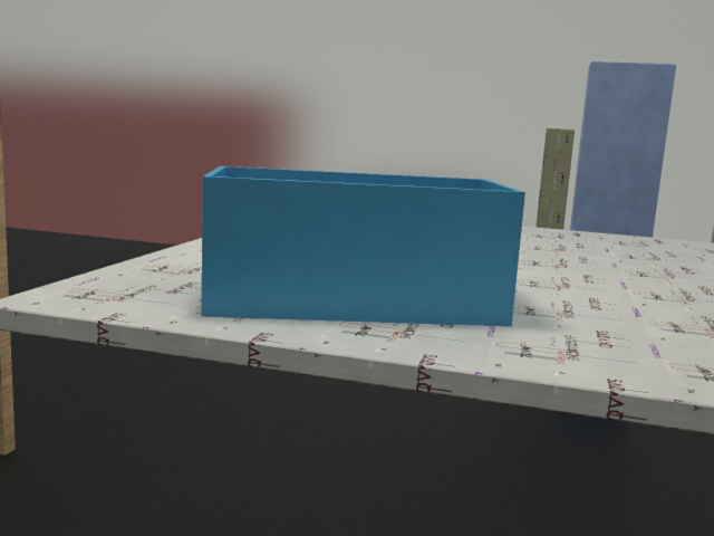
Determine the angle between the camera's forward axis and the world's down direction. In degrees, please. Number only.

79

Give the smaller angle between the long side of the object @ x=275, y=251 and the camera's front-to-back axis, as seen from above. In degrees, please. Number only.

85

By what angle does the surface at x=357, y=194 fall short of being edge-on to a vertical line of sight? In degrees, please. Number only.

0

